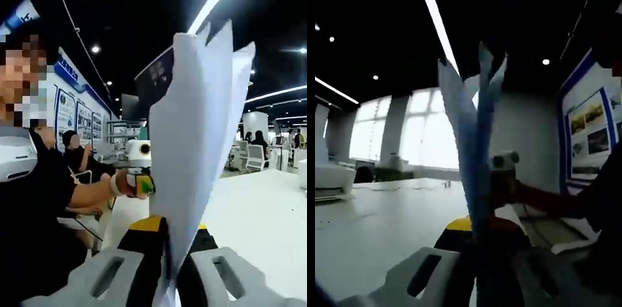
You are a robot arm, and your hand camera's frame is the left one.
### Check: pixel (86, 178) nearer than 0.9 m to camera? Yes or no?
no

### Check: pixel (96, 94) nearer than 8.4 m to camera? Yes or no?
yes

### Check: pixel (61, 85) nearer than 0.8 m to camera? Yes or no?
no

### Check: pixel (111, 235) nearer than 0.5 m to camera? Yes or no?
yes

